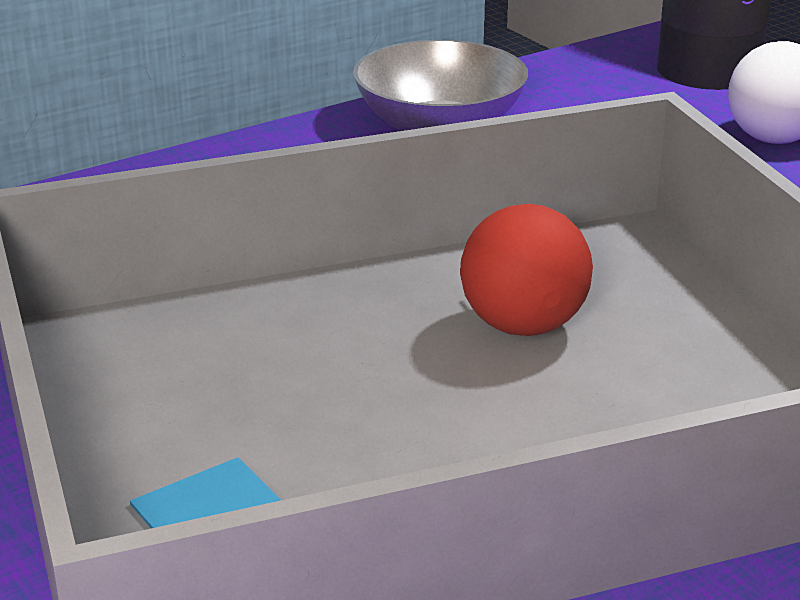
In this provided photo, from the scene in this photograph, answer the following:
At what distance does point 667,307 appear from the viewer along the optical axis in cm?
78.3

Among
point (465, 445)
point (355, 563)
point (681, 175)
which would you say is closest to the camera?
point (355, 563)

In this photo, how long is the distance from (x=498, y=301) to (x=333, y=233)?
0.129 metres

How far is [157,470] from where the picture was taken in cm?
66.1

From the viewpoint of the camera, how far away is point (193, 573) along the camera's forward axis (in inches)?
20.47

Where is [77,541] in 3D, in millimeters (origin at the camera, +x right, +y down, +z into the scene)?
(-137, 103, 619)

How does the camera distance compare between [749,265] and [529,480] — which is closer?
[529,480]

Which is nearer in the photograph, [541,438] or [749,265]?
[541,438]

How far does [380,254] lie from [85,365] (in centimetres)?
18.6

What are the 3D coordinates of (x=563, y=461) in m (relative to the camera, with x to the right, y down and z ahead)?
(0.062, 0.061, 0.554)

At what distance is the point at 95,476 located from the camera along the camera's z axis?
2.156ft

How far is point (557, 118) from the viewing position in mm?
826

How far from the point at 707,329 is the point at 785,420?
0.604ft

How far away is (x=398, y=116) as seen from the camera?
945 millimetres

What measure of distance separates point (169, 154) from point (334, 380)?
11.57 inches

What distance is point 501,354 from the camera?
2.440 feet

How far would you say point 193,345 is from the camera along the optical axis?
75.1 centimetres
